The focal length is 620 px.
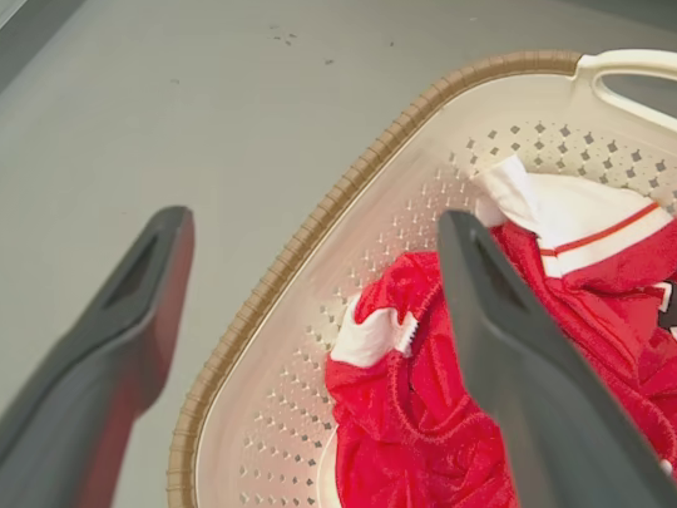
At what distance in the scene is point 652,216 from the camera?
0.339 meters

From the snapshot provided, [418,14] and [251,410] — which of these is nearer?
[251,410]

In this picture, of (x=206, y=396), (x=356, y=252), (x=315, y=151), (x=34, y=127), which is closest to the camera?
(x=206, y=396)

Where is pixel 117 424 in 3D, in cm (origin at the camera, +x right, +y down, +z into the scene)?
(-2.7, 2.1, 7.5)

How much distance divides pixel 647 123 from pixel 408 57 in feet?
0.836

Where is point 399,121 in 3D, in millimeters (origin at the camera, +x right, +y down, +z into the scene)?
(31, -67, 305)

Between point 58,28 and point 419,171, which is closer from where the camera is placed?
point 419,171

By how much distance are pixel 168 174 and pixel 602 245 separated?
1.153 feet

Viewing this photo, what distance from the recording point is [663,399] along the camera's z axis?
0.315m

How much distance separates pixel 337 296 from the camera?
1.075 ft

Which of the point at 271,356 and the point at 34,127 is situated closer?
the point at 271,356

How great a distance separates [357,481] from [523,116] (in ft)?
0.733

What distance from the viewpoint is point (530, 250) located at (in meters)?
0.316

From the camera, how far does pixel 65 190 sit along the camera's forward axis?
1.781 feet

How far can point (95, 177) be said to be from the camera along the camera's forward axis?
53.9cm

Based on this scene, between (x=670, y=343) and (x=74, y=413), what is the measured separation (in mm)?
323

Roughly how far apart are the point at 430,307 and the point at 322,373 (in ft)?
0.226

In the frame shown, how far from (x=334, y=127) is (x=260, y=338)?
0.263 m

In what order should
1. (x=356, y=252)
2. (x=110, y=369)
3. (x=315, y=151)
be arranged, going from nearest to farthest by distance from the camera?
1. (x=110, y=369)
2. (x=356, y=252)
3. (x=315, y=151)

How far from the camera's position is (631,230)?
1.084 feet

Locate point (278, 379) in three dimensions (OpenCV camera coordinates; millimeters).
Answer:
(-29, 62, 309)

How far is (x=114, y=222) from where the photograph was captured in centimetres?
51.6

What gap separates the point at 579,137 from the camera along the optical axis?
0.329m
